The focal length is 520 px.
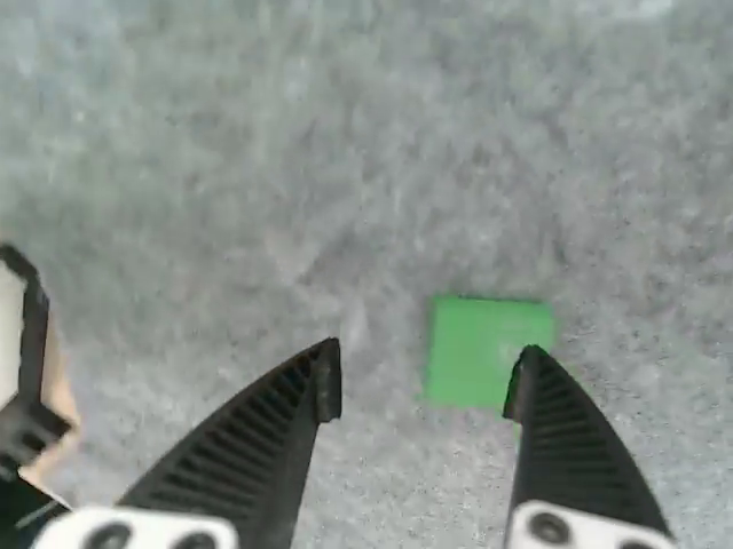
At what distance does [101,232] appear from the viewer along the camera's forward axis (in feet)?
0.534

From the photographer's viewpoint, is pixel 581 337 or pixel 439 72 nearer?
pixel 439 72

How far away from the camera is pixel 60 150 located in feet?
0.501

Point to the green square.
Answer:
(481, 343)

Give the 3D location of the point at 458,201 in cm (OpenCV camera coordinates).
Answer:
(2.9, -2.0, 15.3)

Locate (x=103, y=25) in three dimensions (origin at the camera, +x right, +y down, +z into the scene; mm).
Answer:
(-69, -65, 140)

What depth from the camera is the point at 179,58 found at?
5.58 inches

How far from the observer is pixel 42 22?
0.140 m

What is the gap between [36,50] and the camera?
142 mm

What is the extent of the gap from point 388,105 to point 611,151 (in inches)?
2.48

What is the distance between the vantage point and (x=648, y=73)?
5.36 inches

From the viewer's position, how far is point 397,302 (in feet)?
0.547

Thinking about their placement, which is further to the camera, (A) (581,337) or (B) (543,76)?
(A) (581,337)

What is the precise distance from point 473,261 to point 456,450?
7.5 cm

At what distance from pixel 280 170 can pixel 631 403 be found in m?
0.144

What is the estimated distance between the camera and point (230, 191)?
0.509 feet

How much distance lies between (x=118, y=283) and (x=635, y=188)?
0.526ft
